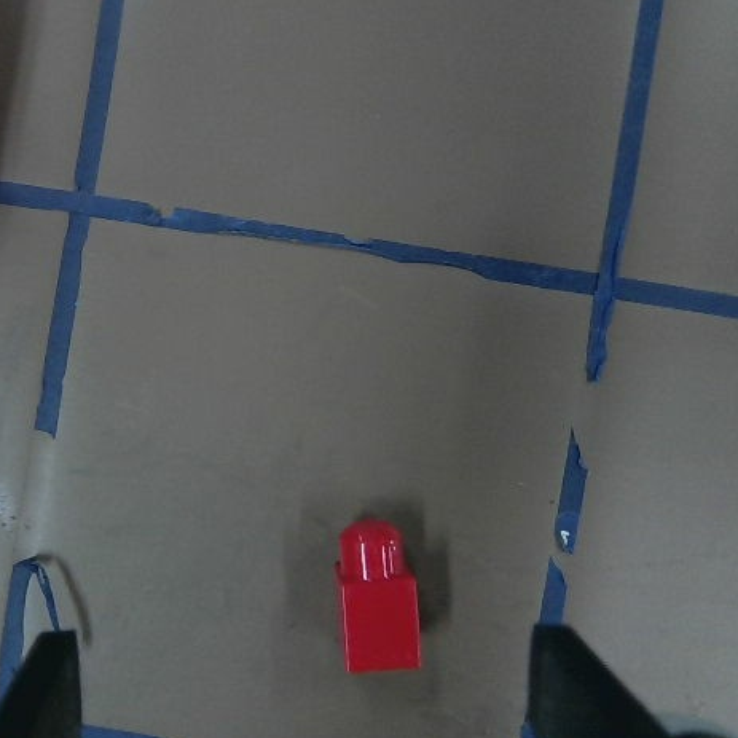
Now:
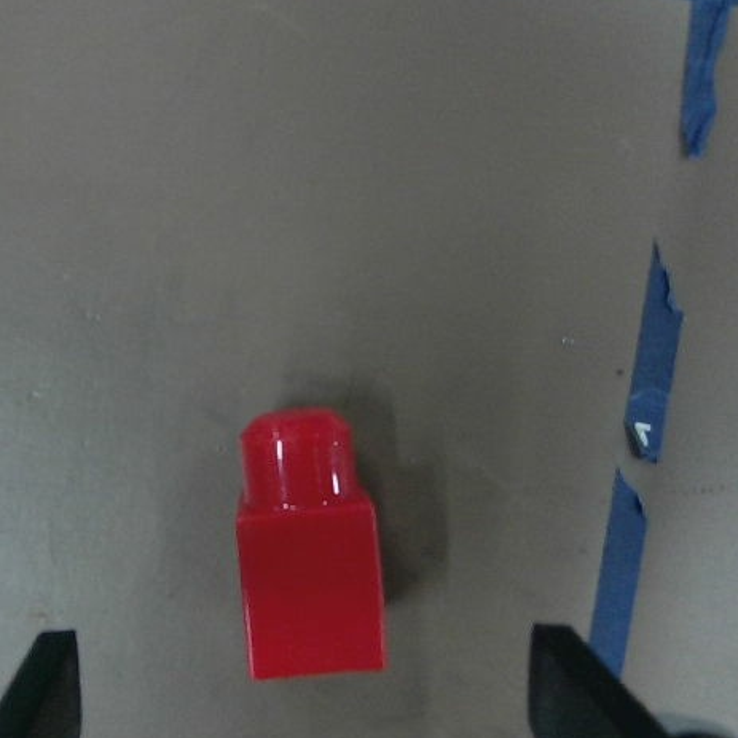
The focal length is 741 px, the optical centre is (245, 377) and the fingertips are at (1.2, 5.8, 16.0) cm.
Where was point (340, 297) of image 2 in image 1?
[392, 455]
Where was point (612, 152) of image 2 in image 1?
[548, 379]
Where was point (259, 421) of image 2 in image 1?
[349, 529]
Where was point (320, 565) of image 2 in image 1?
[386, 611]
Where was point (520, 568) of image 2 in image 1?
[494, 613]
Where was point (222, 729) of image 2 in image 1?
[320, 704]
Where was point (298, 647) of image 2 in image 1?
[374, 655]
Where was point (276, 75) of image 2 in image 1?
[358, 331]
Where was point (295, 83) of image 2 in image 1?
[369, 336]
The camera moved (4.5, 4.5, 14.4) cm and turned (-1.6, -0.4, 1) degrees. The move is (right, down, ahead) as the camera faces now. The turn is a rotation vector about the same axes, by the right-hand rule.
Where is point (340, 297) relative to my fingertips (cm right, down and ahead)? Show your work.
Same point in image 1: (392, 455)
Lens distortion: small
With the camera's turn undone = (392, 455) rotated by (1.6, 0.4, -1) degrees = (398, 432)
Disparity in y = 432 - 297 = 135 px
Pixels from centre = 432 - 377 = 55 px
Depth = (focal length · move down - pixels from centre · move ahead) / disparity = (741 · 4.5 - 55 · 14.4) / 135 = (3334.5 - 792) / 135 = 2542.5 / 135 = 18.8 cm
Right of the camera = (x - centre x) · depth / focal length = (340 - 245) · 18.8 / 741 = 2.4 cm
Down from the camera = (y - centre y) · depth / focal length = (297 - 377) · 18.8 / 741 = -2.0 cm
Offset = (right, down, depth) - fingertips = (2.4, -2.0, 18.8) - (1.2, 5.8, 16.0) = (1.2, -7.8, 2.8) cm
Would the fingertips close on that exact spot? no
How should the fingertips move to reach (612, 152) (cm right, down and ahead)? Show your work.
Same point in image 1: (548, 379)
Lens distortion: small
With the camera's turn undone = (548, 379) rotated by (1.6, 0.4, -1) degrees = (554, 353)
Disparity in y = 353 - 152 = 201 px
Pixels from centre = 353 - 377 = -24 px
Depth = (focal length · move down - pixels from centre · move ahead) / disparity = (741 · 4.5 - (-24) · 14.4) / 201 = (3334.5 - (-345.6)) / 201 = 3680.1 / 201 = 18.3 cm
Right of the camera = (x - centre x) · depth / focal length = (612 - 245) · 18.3 / 741 = 9.1 cm
Down from the camera = (y - centre y) · depth / focal length = (152 - 377) · 18.3 / 741 = -5.6 cm
Offset = (right, down, depth) - fingertips = (9.1, -5.6, 18.3) - (1.2, 5.8, 16.0) = (7.9, -11.4, 2.3) cm
Would the fingertips close on that exact spot? no
